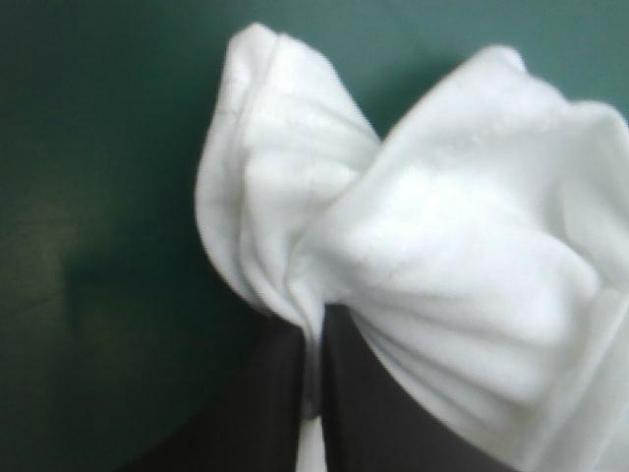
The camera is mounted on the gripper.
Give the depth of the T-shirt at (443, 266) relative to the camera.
Approximately 10.9 centimeters.
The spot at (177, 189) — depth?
Somewhere near 11.2 centimeters.
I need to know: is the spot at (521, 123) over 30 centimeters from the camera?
No
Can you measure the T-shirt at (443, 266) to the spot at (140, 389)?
It's about 8.2 centimeters.
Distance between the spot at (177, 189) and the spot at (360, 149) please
I get 4.3 centimeters.
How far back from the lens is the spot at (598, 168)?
About 10.9 centimeters from the camera.
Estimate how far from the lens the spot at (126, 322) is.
Around 11.9 centimeters.
